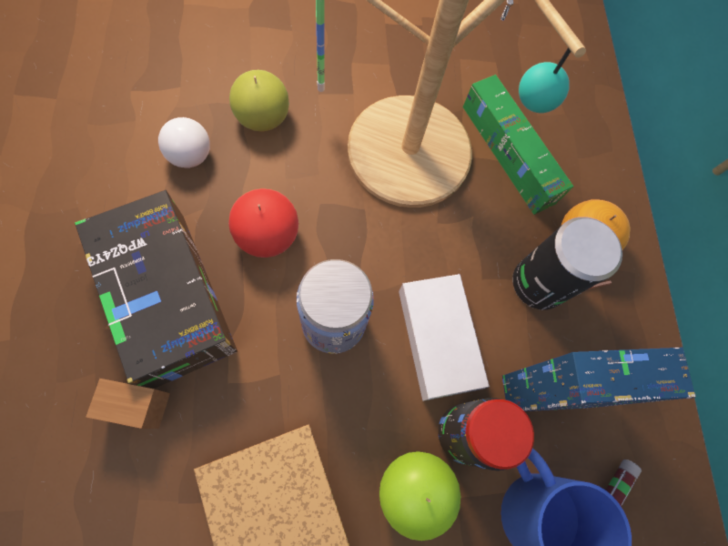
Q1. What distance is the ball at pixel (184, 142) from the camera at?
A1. About 54.8 cm

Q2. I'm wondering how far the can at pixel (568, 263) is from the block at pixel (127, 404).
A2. About 43.4 cm

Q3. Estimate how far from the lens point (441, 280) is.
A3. About 53.9 cm

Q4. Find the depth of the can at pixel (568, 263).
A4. About 46.0 cm

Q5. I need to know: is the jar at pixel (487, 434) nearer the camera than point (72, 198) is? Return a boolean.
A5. True

